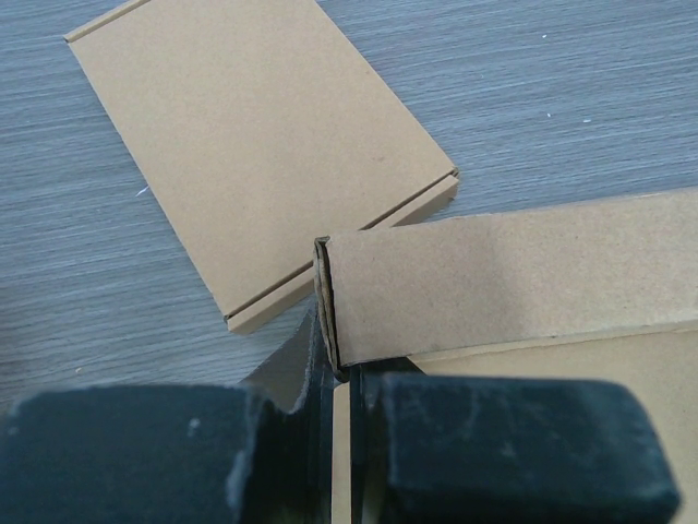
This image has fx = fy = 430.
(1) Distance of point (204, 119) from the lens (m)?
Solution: I'd estimate 0.223 metres.
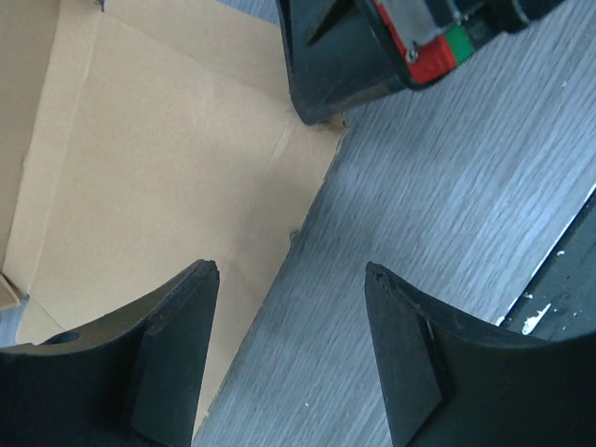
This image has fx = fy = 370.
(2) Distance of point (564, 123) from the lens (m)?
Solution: I'd estimate 0.145 metres.
